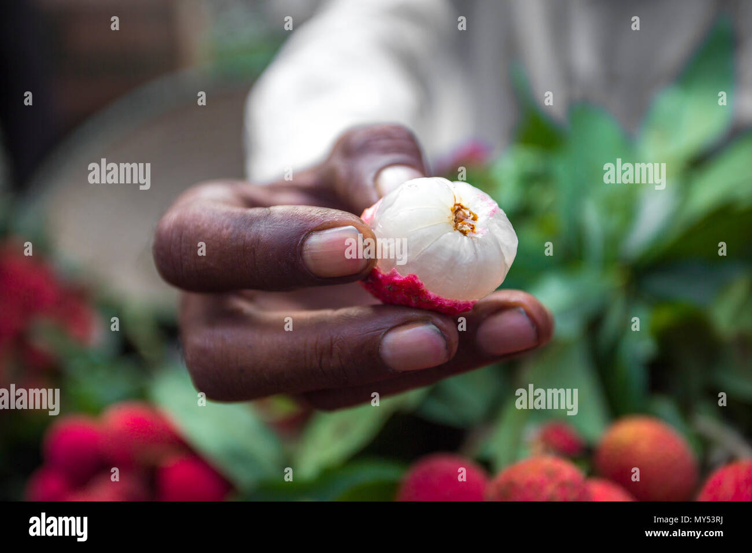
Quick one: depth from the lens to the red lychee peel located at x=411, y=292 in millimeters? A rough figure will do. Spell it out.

two hundred millimetres

